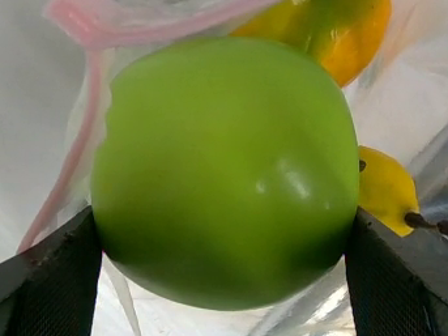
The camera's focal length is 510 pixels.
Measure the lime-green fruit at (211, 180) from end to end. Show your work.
Real size ≈ 7.3 cm
Endpoints: (106, 251), (341, 93)
Size in the image = sqrt((341 - 106)^2 + (251 - 93)^2) = 283 px
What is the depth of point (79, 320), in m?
0.115
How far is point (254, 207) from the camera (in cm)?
11.5
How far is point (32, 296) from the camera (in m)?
0.089
